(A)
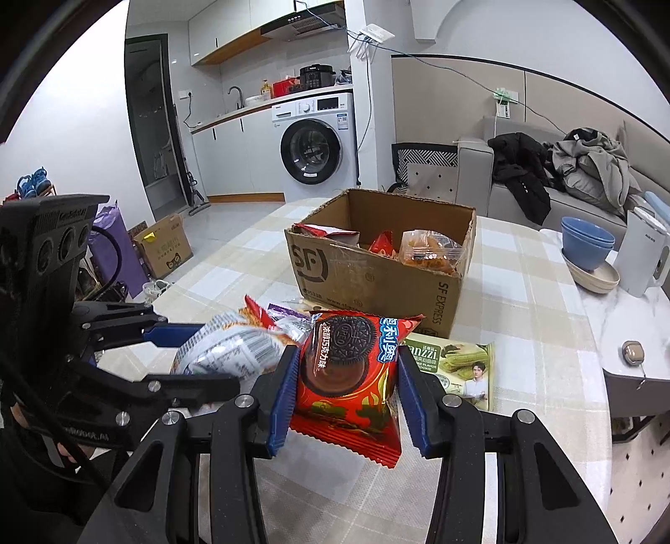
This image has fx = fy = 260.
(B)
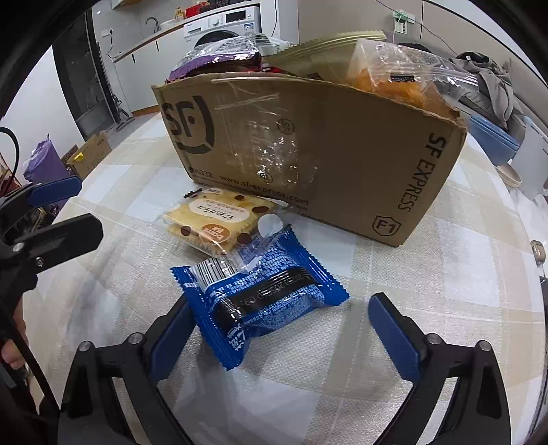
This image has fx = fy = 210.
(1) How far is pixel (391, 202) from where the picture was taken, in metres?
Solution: 0.1 m.
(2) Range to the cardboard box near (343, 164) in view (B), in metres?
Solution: 0.1 m.
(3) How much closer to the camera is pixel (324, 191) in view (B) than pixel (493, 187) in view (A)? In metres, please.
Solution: 1.2 m.
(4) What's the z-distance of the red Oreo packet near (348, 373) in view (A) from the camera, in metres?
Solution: 0.1 m.
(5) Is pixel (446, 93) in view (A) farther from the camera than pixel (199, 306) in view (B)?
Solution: Yes.
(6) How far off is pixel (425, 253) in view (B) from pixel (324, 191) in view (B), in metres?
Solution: 0.1 m.
